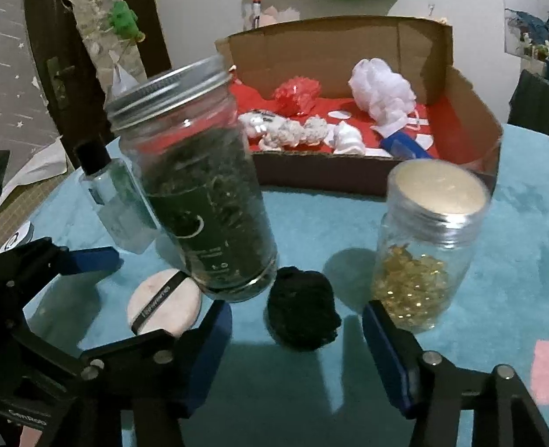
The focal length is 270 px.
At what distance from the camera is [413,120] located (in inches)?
11.94

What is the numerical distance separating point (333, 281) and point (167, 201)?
0.10 m

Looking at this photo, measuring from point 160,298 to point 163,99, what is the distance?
11.8 centimetres

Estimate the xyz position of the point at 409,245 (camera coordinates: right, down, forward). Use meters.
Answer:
(0.048, 0.007, 0.086)

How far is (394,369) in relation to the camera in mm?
69

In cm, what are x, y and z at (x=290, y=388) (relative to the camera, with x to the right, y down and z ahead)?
(0.6, 7.9, 11.2)

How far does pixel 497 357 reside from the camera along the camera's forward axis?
0.297 ft

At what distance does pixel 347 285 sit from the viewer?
150 mm

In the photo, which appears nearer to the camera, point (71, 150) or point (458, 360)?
point (458, 360)

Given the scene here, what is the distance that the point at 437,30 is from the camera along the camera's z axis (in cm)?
25.0

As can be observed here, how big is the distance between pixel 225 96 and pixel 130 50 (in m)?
1.47

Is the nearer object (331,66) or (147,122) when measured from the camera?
(147,122)

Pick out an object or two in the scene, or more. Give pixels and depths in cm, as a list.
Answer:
- cardboard box (474, 107): 17.4 cm
- black fluffy ball (303, 311): 11.5 cm

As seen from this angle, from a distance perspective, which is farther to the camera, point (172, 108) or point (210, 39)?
point (210, 39)

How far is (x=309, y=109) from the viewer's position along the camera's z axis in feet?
1.16

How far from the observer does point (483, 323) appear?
0.11m

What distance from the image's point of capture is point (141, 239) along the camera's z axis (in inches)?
8.23

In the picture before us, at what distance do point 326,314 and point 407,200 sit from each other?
0.207 ft
